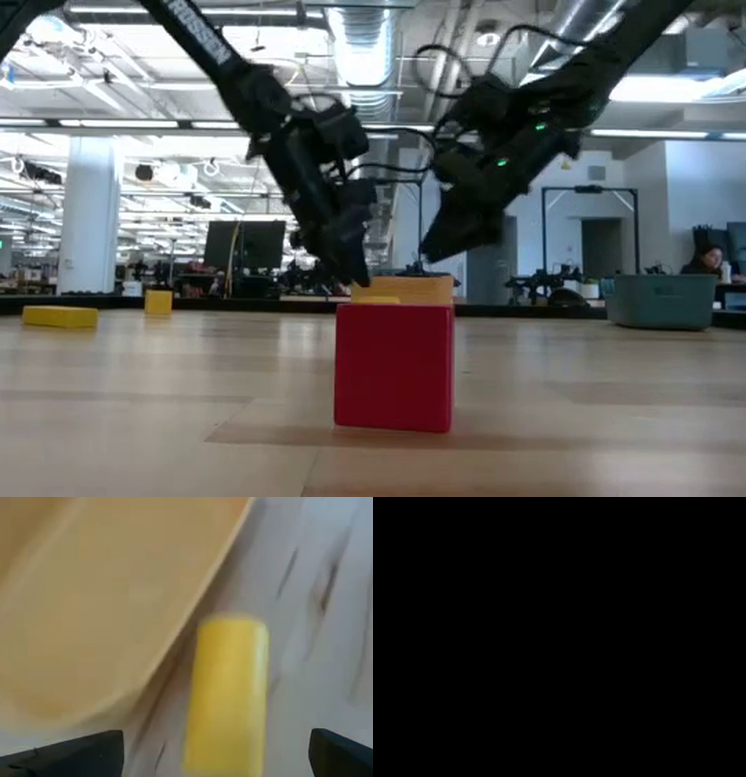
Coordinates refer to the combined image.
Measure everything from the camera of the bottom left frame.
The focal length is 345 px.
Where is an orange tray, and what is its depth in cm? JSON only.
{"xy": [44, 609], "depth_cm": 16.0}
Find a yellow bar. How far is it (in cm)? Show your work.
Location: (228, 696)
Edges: (190, 695), (265, 701)
Size in pixels = √((265 - 190)² + (701 - 695)²) = 75 px
Actual size ≈ 2.7 cm
Depth = focal length × actual size / size in pixels = 345 × 2.7 / 75 = 12.4 cm
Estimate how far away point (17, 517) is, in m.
0.154
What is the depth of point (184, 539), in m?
0.165
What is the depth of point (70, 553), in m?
0.167
